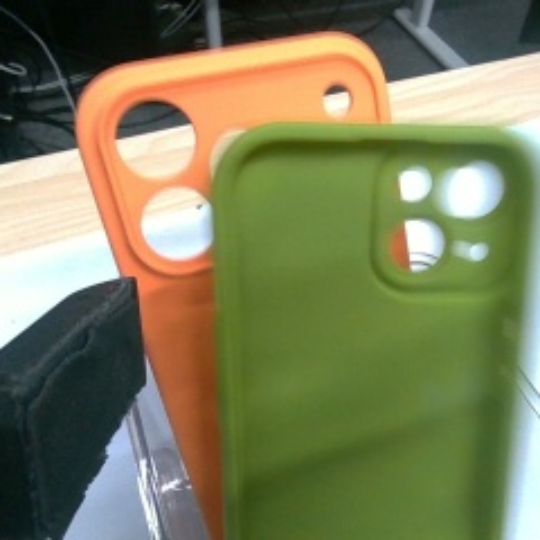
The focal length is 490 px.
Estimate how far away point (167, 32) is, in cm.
161.9
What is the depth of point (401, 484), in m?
0.13
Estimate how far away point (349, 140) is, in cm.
10.4
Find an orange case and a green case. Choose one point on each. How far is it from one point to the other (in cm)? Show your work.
Orange case: pixel (241, 86), depth ≈ 11.0 cm
Green case: pixel (367, 354), depth ≈ 11.8 cm
Offset across the image ≈ 6.8 cm
Depth offset = 11.8 - 11.0 = 0.8 cm
Straight-line distance = √(offset across the image² + depth offset²) = √(6.8² + 0.8²) = 6.8 cm
